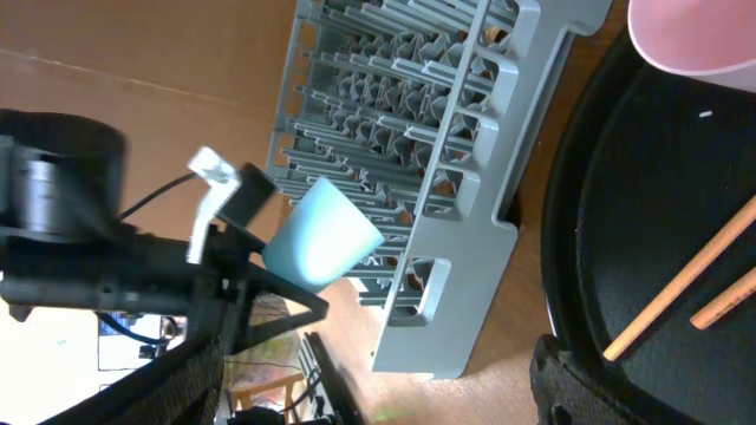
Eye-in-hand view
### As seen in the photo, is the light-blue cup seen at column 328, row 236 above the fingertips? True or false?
True

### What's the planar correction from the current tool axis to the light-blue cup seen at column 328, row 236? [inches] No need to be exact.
1 in to the left / 3 in down

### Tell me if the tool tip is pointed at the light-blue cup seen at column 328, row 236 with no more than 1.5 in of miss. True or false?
False

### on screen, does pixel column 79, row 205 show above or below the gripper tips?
Above

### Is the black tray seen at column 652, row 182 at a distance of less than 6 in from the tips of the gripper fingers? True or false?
False

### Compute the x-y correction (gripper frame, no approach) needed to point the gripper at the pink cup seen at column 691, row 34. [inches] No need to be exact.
5 in to the right / 3 in up

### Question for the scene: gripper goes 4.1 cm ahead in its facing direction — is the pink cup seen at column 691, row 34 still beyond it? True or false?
True

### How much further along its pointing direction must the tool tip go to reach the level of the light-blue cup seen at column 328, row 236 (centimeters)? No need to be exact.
Approx. 19 cm

